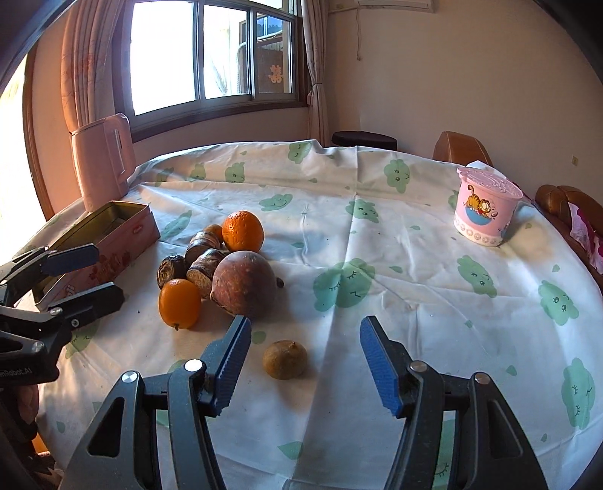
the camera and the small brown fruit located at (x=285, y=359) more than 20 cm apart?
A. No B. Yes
A
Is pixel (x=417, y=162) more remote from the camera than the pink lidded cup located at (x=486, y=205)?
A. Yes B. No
A
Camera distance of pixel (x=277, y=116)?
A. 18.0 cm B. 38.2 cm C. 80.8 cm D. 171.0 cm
D
